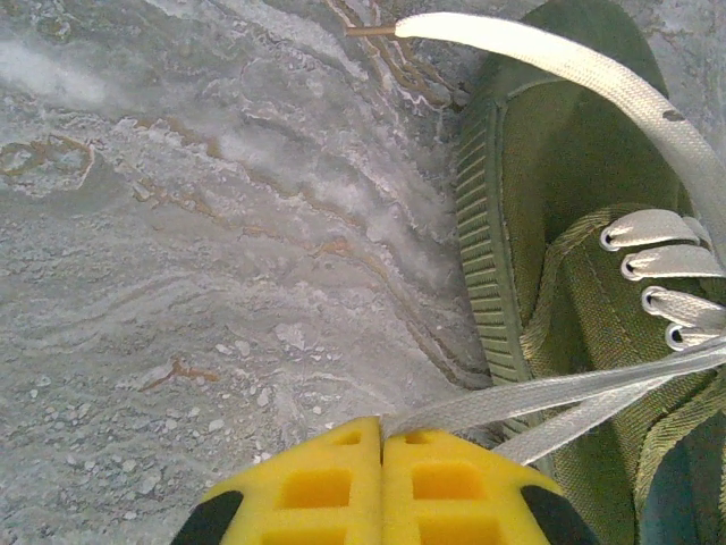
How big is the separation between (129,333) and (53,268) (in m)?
0.026

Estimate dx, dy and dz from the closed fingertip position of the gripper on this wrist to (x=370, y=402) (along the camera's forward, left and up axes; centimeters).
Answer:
(6.1, 0.1, -1.0)

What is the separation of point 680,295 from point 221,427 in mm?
142

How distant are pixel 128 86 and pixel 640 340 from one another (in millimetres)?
173

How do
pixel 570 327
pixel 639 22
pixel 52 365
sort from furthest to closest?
pixel 639 22 > pixel 570 327 > pixel 52 365

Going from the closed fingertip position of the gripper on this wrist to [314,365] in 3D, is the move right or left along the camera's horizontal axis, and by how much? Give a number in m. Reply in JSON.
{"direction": "left", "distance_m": 0.019}

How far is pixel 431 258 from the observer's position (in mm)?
170

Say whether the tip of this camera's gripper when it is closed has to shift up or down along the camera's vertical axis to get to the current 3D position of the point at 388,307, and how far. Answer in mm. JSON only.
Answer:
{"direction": "up", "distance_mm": 23}

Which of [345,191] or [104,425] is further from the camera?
[345,191]

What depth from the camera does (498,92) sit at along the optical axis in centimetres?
15.0

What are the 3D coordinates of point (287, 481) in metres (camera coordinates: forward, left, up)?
(0.069, 0.013, -0.033)

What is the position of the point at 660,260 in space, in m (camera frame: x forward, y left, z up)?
(0.133, -0.088, 0.004)

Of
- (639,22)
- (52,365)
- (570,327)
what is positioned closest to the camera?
(52,365)

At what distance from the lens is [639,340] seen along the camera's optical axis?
0.135m

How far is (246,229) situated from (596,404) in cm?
10.8

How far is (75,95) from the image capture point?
12.6 centimetres

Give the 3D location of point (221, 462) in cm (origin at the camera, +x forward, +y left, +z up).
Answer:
(13.3, 4.4, -5.7)

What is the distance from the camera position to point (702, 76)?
0.257 meters

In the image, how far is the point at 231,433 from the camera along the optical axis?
0.442ft

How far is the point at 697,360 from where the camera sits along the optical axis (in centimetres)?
9.8

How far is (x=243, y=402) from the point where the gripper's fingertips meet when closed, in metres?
0.060

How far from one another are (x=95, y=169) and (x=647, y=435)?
18.6cm

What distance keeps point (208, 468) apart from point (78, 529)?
0.112 ft

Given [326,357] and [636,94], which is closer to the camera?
[636,94]

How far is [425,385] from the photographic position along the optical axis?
0.164 m

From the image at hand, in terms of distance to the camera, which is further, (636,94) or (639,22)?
(639,22)

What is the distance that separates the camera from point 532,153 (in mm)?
151
